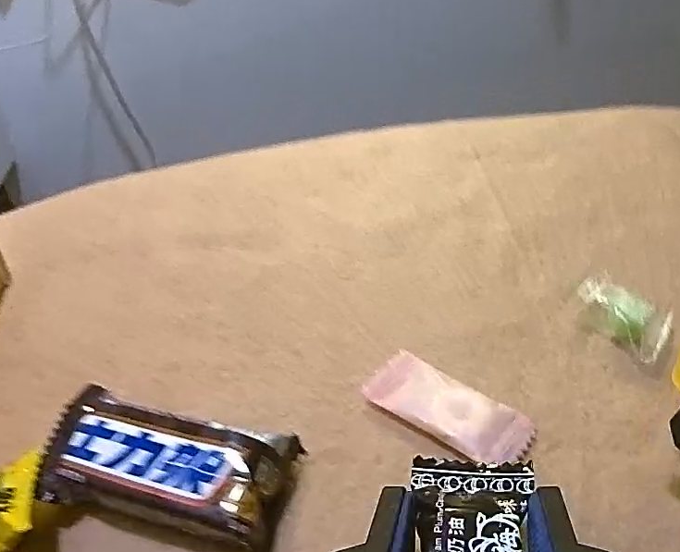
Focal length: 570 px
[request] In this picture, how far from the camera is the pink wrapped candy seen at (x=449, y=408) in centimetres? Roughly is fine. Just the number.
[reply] 16
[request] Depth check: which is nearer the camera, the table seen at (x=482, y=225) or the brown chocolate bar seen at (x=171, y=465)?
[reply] brown chocolate bar
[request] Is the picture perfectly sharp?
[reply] No, slightly blurry
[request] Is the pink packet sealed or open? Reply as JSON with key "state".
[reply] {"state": "sealed"}
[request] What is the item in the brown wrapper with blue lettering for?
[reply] Eating as a snack
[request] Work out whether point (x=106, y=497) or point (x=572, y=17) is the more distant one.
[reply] point (x=572, y=17)
